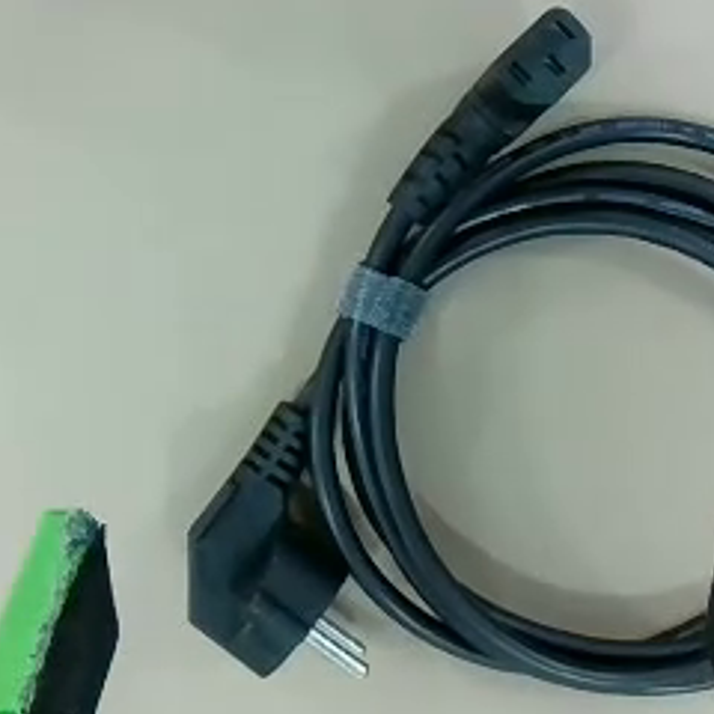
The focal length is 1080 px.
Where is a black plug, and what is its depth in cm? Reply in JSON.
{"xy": [542, 63], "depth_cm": 22.1}
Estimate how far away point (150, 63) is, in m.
0.266
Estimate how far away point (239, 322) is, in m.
0.271
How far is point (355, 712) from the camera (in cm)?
27.9
